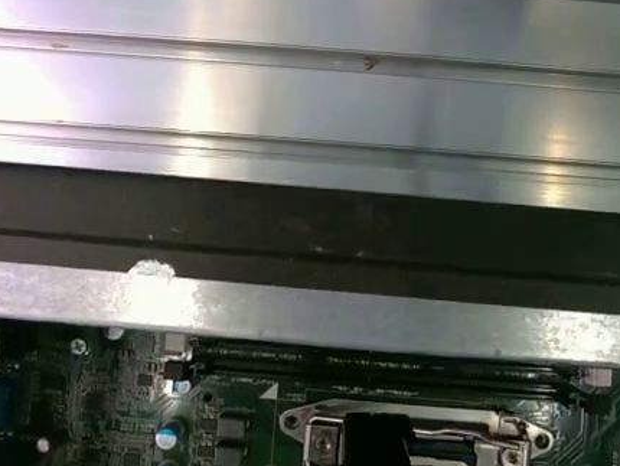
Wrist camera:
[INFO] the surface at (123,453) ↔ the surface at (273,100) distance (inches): 6.1
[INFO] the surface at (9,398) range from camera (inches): 8.7
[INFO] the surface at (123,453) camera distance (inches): 8.7
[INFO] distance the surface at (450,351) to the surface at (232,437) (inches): 6.7
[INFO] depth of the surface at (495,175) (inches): 9.7
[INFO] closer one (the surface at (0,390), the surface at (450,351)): surface at (450,351)
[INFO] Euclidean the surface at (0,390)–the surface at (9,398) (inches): 0.2
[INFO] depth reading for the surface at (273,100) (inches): 9.9
